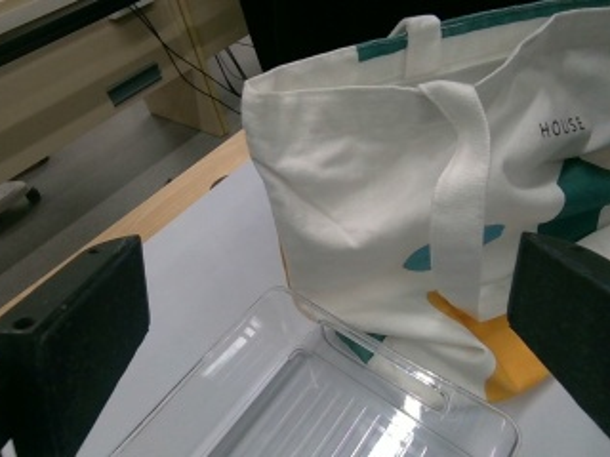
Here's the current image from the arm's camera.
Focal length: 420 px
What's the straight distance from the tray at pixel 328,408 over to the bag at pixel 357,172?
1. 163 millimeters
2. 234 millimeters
1
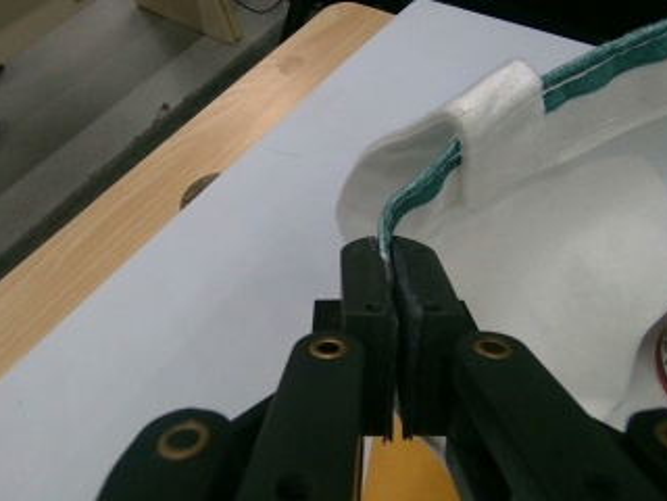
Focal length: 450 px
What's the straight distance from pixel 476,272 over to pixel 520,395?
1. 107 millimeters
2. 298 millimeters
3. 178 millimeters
1
